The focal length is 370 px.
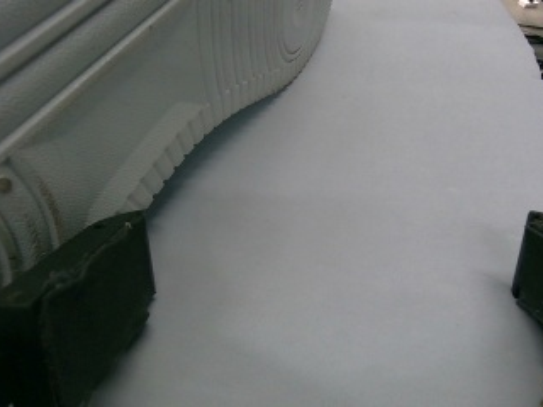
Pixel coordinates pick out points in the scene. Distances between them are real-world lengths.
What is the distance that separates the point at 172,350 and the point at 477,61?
0.590 ft

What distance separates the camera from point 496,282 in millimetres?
95

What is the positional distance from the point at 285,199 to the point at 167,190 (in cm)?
3.9

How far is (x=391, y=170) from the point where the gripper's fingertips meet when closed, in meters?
0.033

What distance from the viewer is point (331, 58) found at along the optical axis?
0.582 feet

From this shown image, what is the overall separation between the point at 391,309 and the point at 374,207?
1.34 inches

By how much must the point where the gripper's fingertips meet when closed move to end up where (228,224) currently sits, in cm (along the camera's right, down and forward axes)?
(-3.0, 0.0, 0.2)

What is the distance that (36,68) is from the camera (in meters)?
0.066

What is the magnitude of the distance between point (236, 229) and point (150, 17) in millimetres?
59

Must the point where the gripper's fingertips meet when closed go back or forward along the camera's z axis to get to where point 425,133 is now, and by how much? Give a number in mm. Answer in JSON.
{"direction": "forward", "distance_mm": 25}

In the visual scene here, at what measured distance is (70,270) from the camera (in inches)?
2.34

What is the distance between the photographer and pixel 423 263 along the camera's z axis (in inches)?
3.93

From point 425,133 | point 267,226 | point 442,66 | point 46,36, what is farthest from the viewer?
point 442,66

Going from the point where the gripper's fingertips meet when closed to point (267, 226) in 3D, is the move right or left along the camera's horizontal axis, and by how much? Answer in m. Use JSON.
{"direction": "left", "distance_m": 0.019}

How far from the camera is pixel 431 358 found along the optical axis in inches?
3.28

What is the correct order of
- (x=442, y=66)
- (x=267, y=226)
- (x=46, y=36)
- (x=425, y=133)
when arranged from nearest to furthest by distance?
(x=46, y=36), (x=267, y=226), (x=425, y=133), (x=442, y=66)

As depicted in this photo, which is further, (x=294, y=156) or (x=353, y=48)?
(x=353, y=48)

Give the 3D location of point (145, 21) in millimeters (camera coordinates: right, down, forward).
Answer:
(-28, -41, 84)

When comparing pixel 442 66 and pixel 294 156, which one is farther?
pixel 442 66

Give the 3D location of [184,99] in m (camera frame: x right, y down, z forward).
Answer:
(-0.024, -0.029, 0.105)

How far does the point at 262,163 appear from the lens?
130mm

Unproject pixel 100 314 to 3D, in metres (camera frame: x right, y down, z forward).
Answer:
(-0.029, 0.019, 0.065)

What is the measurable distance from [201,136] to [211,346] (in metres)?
0.061

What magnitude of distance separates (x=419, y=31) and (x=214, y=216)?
158 millimetres

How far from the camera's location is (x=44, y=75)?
6.8 cm

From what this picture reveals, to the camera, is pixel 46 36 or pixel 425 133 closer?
pixel 46 36

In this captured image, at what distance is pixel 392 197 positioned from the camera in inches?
4.59
